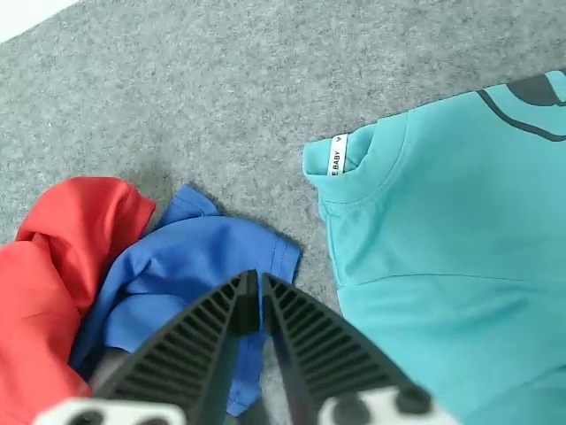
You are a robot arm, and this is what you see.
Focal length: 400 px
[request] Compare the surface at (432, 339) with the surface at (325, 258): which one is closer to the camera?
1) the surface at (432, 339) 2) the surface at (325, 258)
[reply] 1
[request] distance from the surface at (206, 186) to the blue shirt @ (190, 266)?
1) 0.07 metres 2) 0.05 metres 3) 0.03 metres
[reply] 1
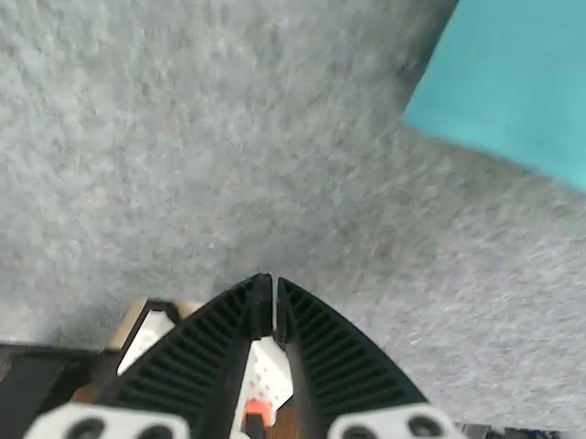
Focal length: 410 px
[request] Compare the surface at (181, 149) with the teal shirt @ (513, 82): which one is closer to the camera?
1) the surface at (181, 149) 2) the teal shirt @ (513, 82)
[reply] 2
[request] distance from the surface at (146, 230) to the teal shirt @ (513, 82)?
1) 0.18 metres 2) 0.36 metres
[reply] 1
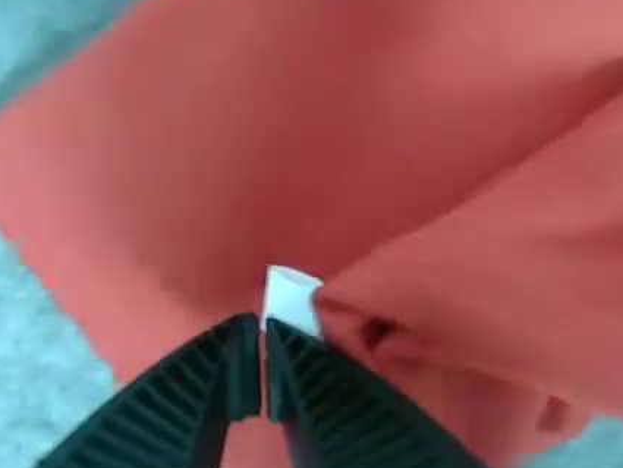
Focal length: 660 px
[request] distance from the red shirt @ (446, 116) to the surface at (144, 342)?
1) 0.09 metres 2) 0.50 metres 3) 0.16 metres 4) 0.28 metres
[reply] 1
